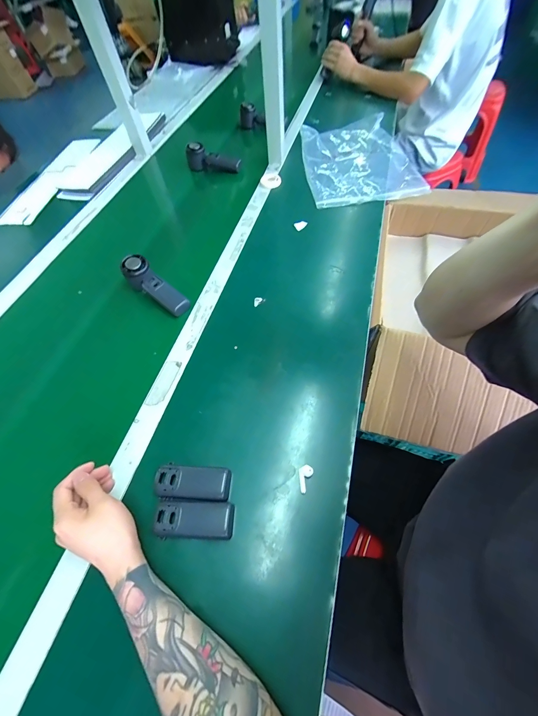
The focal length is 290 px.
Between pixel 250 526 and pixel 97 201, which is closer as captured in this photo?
pixel 250 526

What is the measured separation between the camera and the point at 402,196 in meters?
0.732

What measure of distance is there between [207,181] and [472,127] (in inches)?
73.81

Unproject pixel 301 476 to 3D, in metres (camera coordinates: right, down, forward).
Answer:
(0.045, 0.164, 0.402)

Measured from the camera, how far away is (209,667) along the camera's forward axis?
0.908 feet

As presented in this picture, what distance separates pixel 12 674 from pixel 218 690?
0.830 feet

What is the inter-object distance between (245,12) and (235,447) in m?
2.126

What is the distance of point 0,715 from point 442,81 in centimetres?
175.9

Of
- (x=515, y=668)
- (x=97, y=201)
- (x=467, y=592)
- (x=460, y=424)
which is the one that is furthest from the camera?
(x=97, y=201)

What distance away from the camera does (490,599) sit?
9.34 inches

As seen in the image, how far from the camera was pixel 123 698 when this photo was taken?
0.361 metres

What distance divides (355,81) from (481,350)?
4.082ft

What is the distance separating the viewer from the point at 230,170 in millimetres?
840

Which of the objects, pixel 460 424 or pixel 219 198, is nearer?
pixel 460 424

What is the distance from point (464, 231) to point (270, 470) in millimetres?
780

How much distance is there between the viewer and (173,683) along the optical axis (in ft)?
0.873

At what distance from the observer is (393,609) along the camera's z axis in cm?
46.7

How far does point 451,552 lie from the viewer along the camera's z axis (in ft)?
0.964

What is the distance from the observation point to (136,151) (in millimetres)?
897

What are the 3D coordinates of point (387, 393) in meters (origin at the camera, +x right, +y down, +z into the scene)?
(0.220, 0.067, 0.541)

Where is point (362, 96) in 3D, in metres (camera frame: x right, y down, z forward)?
(0.330, -0.922, 1.024)

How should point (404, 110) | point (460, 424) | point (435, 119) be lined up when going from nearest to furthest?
point (460, 424), point (404, 110), point (435, 119)
